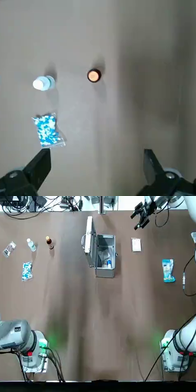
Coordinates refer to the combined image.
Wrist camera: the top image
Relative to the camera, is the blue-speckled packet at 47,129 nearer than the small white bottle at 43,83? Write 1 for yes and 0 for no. 0
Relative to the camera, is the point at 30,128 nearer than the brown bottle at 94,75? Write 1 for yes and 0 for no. 0
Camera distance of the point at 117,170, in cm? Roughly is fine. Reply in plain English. From the lens, the point at 117,170 is about 64 cm away.
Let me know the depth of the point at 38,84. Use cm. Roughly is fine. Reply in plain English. Relative to the camera, the point at 38,84 sits at a depth of 49 cm.
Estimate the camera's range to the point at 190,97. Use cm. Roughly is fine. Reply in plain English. Along the camera's viewing axis, the point at 190,97 is 58 cm out.
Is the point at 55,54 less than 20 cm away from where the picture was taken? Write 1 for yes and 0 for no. 0
